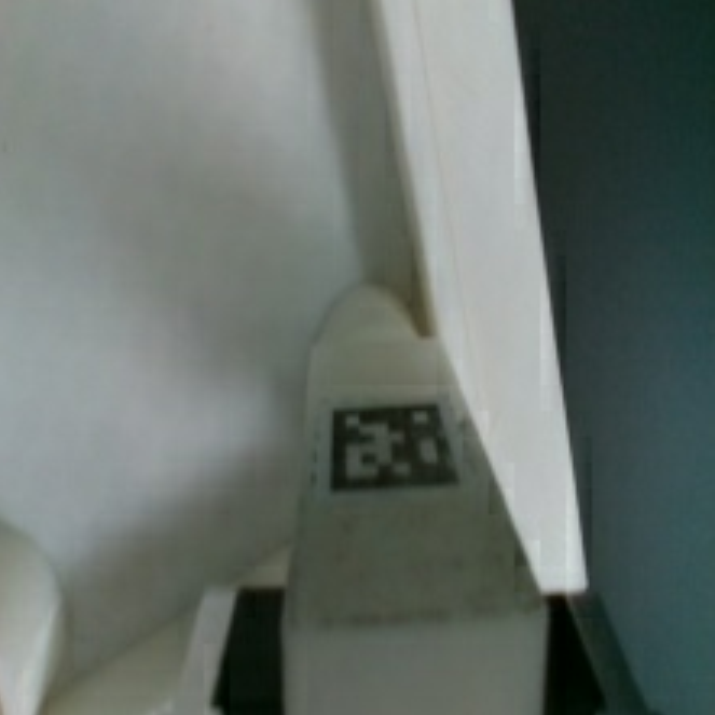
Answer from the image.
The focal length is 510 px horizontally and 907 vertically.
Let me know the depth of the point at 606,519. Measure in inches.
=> 6.6 inches
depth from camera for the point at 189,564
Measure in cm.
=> 15.6 centimeters
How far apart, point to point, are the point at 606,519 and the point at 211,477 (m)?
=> 0.126 meters
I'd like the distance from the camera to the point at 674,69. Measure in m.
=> 0.146 meters
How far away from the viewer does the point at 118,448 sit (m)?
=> 0.148 meters
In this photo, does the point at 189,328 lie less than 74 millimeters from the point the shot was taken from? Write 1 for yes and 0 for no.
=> 0
